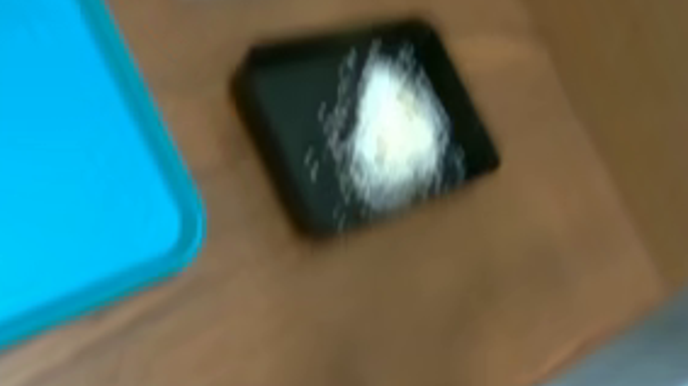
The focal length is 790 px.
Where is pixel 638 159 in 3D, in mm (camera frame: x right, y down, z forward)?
(356, -40, 1029)

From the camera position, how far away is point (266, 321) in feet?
2.15

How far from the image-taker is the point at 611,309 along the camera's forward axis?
95.3cm

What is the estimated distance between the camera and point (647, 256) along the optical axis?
103.9 centimetres

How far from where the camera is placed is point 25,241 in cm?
55.0

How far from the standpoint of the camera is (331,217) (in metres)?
0.74

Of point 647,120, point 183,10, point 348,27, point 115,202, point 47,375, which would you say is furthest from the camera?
point 647,120

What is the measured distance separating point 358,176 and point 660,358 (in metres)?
0.38

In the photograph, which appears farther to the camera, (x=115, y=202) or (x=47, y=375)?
(x=115, y=202)

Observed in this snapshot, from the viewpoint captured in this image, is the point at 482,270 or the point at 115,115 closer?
the point at 115,115

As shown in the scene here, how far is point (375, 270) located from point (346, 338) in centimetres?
8.1

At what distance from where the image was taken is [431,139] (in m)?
0.87

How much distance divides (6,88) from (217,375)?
277 millimetres

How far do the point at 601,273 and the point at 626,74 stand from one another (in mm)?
245

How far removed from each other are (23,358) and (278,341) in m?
0.21

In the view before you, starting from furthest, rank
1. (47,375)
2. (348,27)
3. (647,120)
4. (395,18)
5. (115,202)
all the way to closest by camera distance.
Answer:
1. (647,120)
2. (395,18)
3. (348,27)
4. (115,202)
5. (47,375)

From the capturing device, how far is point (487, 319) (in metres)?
0.82

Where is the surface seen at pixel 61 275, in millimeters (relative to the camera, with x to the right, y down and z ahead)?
(-207, 60, 557)

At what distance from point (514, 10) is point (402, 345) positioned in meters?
0.52

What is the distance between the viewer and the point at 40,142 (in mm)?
586

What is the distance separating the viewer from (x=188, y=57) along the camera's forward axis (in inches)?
27.90

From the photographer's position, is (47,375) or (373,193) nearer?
(47,375)

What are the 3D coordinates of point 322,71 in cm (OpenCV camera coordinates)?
(-2.4, -12.0, 80.5)
